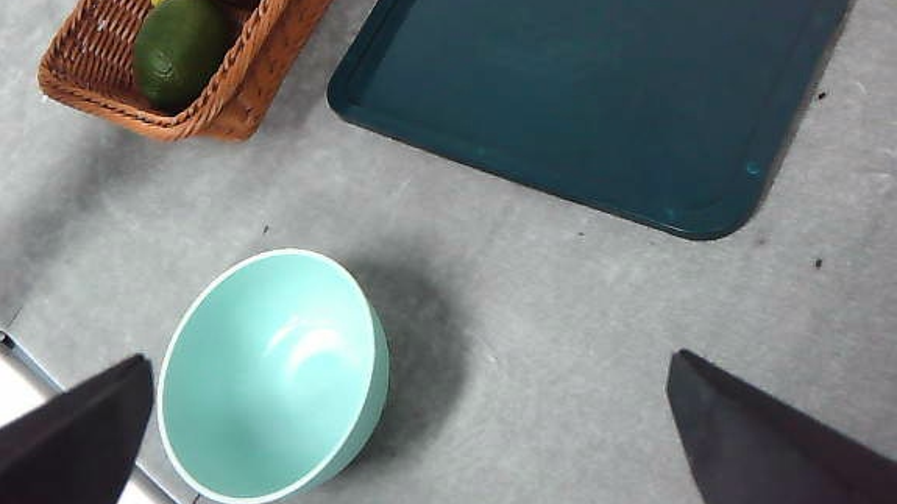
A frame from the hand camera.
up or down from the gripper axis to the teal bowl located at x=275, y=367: Down
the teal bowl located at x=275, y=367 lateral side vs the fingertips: Left
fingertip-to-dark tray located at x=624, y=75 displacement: Right 11.5 centimeters, up 0.0 centimeters, forward 27.5 centimeters
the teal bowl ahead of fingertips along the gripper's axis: 22.3 centimeters
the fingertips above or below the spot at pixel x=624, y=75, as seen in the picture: Below
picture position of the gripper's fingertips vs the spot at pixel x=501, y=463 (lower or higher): Higher
